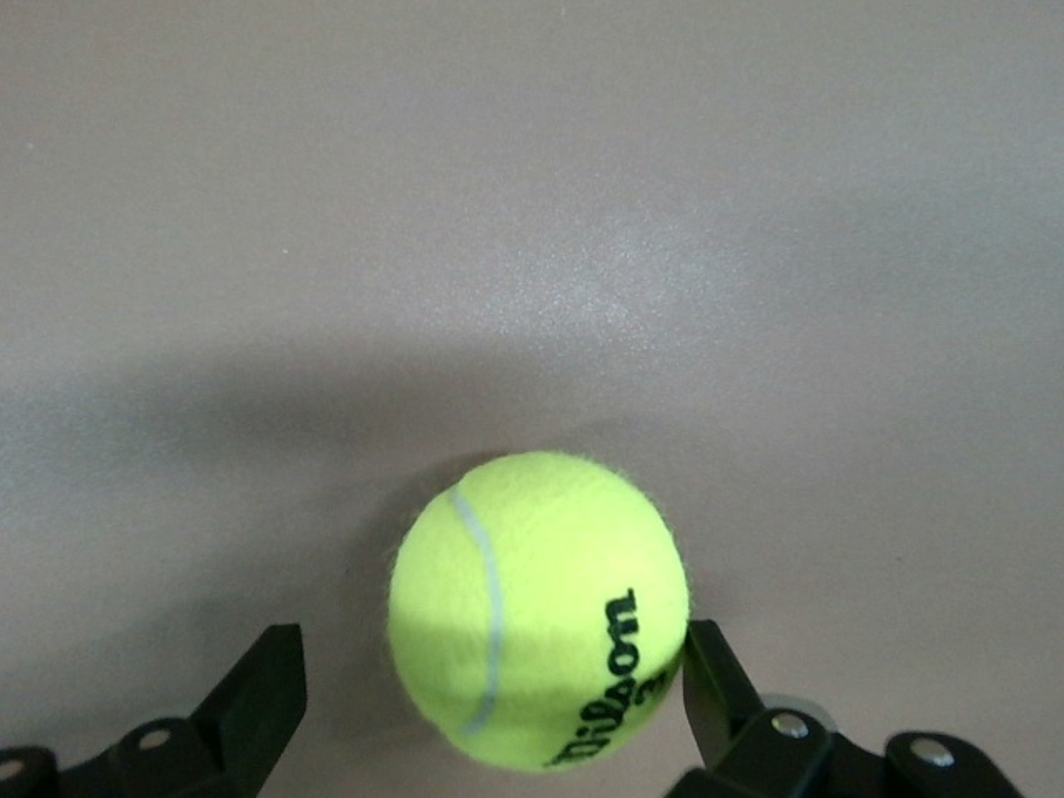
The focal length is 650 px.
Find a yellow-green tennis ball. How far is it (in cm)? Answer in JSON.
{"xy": [537, 602], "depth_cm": 12.1}
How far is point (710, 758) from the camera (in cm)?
12.4
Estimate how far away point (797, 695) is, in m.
0.192
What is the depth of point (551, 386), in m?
0.178
